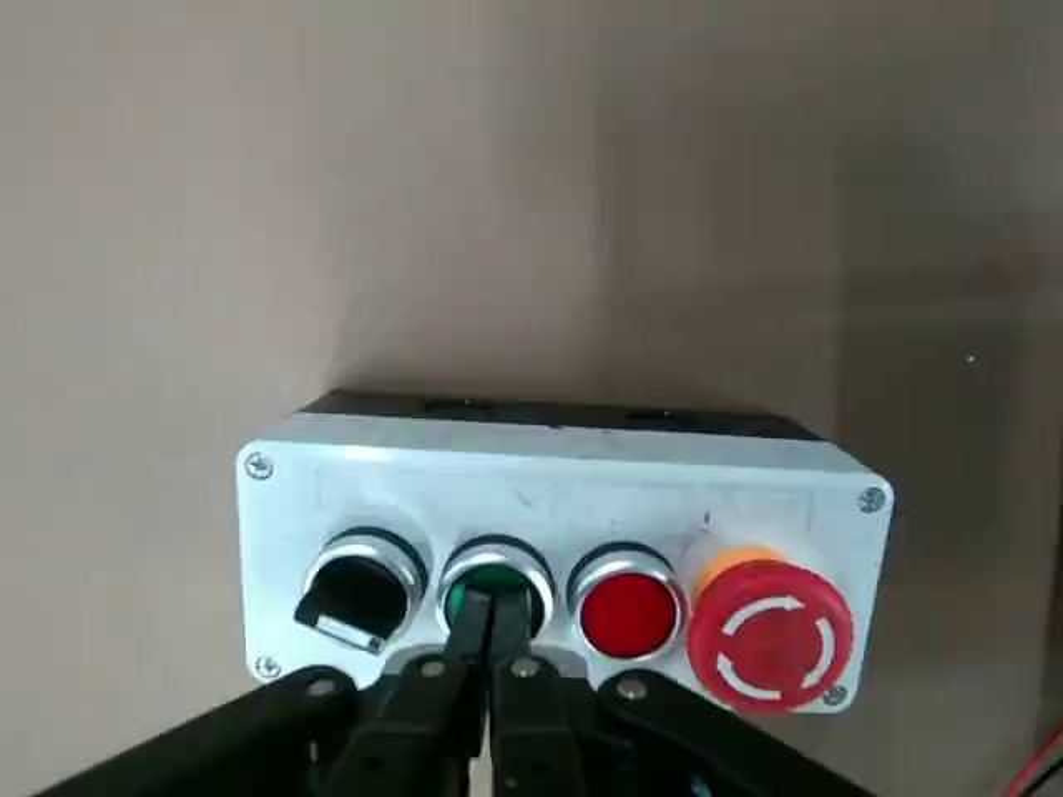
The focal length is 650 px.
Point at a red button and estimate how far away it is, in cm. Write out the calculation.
Pixel: (628, 606)
Endpoints: (580, 616), (675, 616)
Span in pixels = 675 − 580 = 95 px
Real span ≈ 2.3 cm
Distance = focal length × real span / span in pixels = 650 × 2.3 / 95 = 15.7 cm
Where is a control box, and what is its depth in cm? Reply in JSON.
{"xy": [560, 572], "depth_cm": 16.6}
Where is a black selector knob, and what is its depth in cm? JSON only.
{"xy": [357, 585], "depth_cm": 15.5}
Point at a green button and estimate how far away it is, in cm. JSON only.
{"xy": [495, 581], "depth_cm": 15.8}
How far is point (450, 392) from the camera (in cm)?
22.5
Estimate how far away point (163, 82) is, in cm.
20.3
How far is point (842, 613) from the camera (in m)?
0.149
